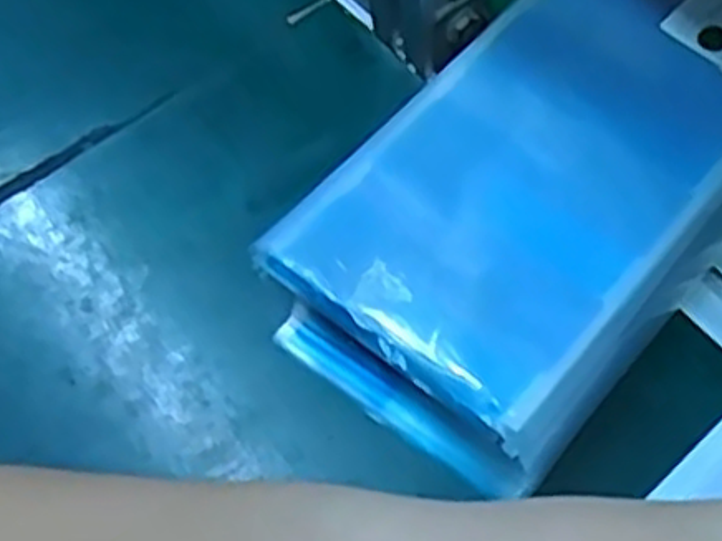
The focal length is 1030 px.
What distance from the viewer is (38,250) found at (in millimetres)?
443

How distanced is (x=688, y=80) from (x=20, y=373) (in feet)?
0.956

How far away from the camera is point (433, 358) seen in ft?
1.179

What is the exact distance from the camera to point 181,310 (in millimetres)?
423

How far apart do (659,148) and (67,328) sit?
0.248 metres

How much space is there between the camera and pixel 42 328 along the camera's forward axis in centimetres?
42.6

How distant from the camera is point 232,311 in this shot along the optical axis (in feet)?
1.355

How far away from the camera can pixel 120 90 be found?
0.496 metres

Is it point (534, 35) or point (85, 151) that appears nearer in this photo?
point (534, 35)

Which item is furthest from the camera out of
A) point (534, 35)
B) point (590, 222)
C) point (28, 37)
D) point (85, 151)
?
point (28, 37)

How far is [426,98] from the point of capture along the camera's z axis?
0.415m

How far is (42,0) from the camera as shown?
0.545 meters

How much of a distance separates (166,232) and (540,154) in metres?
0.162

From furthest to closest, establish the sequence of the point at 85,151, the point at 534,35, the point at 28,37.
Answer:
the point at 28,37
the point at 85,151
the point at 534,35

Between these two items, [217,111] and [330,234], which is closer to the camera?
[330,234]

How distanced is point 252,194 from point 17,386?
124mm

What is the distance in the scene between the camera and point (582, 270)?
372 mm

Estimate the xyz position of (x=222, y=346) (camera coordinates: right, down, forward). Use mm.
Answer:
(-54, 30, 410)

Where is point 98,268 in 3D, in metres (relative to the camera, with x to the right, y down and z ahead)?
(-0.109, -0.001, 0.438)

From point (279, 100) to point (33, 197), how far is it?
0.116 meters

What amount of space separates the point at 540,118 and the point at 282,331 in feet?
0.436

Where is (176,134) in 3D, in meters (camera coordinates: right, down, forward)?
(-0.083, -0.062, 0.476)

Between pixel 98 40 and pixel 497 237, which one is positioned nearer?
pixel 497 237
